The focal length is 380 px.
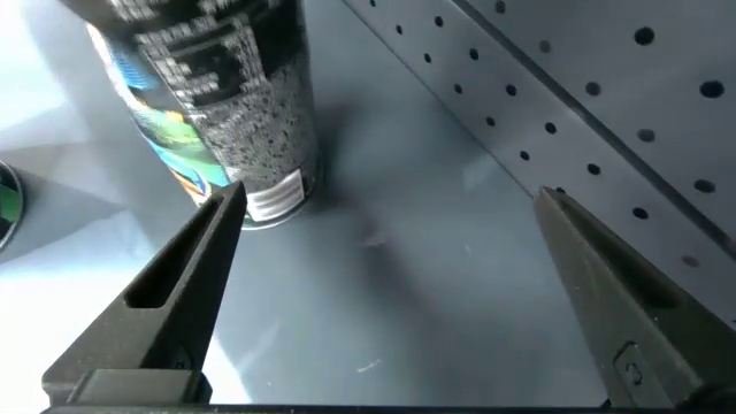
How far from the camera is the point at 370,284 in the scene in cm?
17.8

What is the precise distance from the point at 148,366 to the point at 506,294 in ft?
0.515

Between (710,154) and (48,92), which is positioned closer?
(710,154)

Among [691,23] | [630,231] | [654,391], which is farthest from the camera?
[630,231]

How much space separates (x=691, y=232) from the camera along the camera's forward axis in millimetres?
134

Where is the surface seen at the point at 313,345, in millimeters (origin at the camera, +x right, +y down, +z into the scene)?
(-21, 60, 167)

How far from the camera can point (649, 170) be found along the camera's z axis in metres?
0.131

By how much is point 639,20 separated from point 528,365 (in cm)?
14.0

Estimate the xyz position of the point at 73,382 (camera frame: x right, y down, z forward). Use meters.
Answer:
(-0.046, 0.028, 0.061)

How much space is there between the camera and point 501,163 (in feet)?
0.619

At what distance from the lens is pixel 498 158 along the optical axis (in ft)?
0.615

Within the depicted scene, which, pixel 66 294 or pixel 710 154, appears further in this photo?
pixel 66 294

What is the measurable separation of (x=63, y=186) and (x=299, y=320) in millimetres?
133

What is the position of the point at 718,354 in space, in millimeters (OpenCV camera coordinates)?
(63, 25, 66)

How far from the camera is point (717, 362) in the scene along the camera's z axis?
6.4cm

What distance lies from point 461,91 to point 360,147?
5.9 centimetres

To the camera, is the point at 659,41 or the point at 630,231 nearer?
the point at 659,41

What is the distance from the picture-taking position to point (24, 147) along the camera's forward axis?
0.187m

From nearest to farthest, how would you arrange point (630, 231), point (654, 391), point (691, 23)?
point (654, 391), point (691, 23), point (630, 231)

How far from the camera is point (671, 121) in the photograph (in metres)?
0.116

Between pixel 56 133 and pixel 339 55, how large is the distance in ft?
0.505

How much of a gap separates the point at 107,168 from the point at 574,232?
0.206m

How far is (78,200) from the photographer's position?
183mm
